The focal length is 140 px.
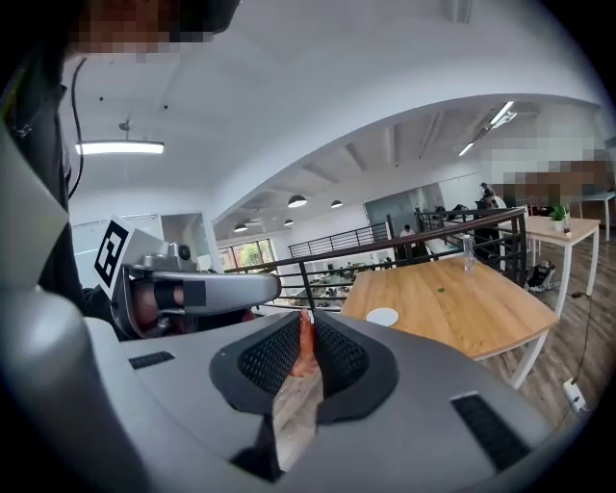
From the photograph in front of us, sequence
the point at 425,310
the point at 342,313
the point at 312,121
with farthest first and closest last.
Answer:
the point at 312,121 → the point at 342,313 → the point at 425,310

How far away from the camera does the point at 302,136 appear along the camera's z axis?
4.834 feet

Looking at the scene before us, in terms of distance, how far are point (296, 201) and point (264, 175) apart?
1.561 meters

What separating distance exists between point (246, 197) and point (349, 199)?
15.478ft

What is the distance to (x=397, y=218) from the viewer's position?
17.610 ft

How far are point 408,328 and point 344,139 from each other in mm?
1626

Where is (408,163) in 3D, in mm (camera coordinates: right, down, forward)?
(3824, -3006, 4524)

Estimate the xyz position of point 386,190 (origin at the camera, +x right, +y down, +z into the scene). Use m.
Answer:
(3.067, -2.032, 5.166)

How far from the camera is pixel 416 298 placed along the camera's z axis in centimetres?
64.9

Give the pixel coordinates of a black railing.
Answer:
(423, 240)

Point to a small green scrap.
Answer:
[442,290]

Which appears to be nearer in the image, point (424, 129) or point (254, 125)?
point (254, 125)

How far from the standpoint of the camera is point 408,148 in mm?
3810

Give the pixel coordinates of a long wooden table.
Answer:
(462, 307)

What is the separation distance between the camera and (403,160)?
4590 mm

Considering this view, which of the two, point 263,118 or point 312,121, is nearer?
point 312,121

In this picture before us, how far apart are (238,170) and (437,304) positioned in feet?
9.270

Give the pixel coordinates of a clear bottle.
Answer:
[468, 252]

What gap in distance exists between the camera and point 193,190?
2368mm

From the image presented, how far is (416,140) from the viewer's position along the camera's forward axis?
3329mm

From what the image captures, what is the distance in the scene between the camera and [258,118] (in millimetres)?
1783

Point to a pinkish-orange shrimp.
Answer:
(304, 352)

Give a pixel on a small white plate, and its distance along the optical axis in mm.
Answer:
[382,316], 610 mm
